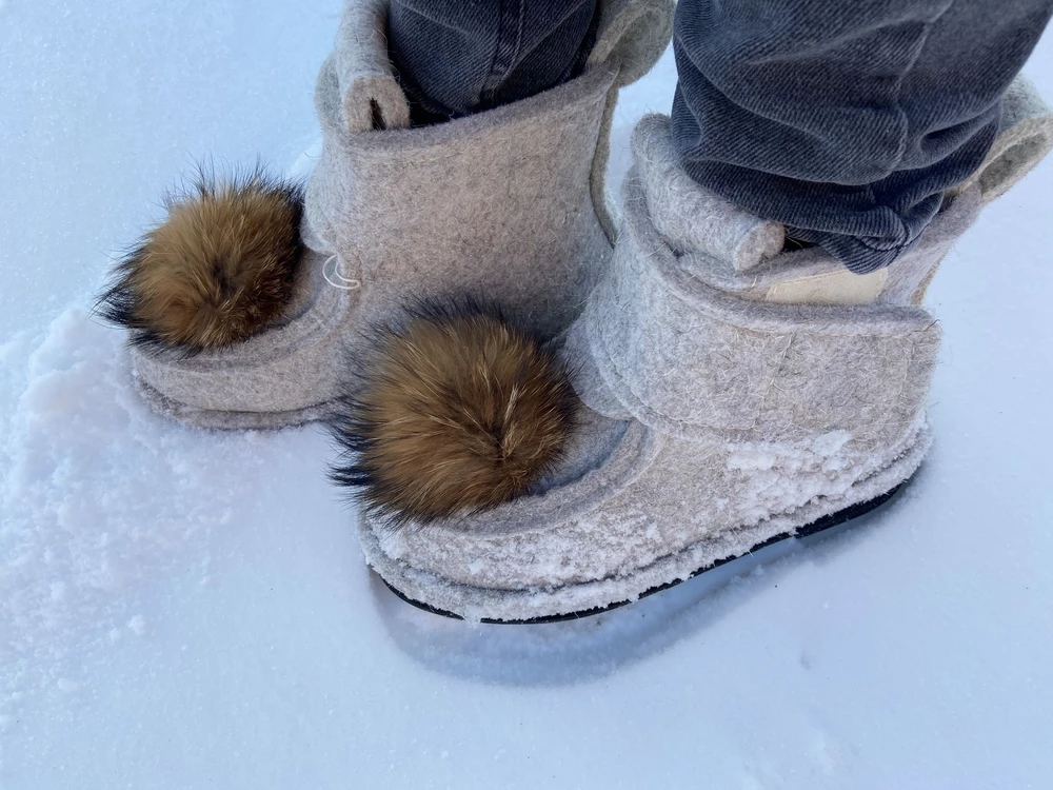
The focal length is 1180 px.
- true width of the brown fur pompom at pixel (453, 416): 11.5 centimeters
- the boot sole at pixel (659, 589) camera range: 57.6 centimeters
